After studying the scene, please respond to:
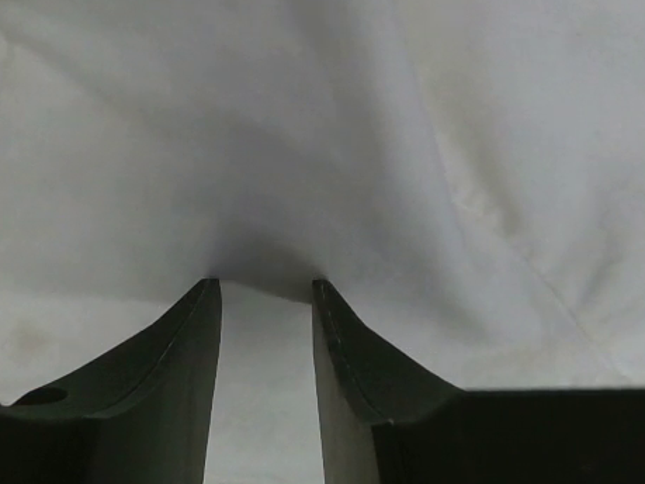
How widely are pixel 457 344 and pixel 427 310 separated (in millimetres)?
17

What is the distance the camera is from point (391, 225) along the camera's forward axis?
0.151 meters

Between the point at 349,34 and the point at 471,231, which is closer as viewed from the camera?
the point at 349,34

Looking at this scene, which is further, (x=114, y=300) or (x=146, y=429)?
(x=114, y=300)

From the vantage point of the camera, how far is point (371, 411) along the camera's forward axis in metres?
0.066

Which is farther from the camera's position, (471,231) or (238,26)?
(471,231)

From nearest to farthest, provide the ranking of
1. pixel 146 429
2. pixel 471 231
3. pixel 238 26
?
pixel 146 429, pixel 238 26, pixel 471 231

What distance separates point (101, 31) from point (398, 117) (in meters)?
0.072

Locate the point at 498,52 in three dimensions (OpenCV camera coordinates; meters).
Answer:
(0.041, -0.044, 0.129)

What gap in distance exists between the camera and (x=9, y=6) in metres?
0.113

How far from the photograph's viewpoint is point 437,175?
143mm

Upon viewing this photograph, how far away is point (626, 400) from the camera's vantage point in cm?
3.5

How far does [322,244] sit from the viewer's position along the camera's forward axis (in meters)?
0.154

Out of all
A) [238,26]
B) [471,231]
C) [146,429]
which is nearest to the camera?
[146,429]

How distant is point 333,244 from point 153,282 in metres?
0.052

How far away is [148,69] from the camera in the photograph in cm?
12.4

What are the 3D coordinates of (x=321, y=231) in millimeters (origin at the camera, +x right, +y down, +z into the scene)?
(-1, -3, 152)

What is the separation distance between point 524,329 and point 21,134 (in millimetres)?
151

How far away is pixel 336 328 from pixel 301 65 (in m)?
0.062

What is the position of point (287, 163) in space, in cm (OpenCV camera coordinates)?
(-0.9, -2.0, 14.0)

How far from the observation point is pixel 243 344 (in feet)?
0.561

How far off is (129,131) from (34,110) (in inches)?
0.89

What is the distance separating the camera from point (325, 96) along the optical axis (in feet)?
0.434
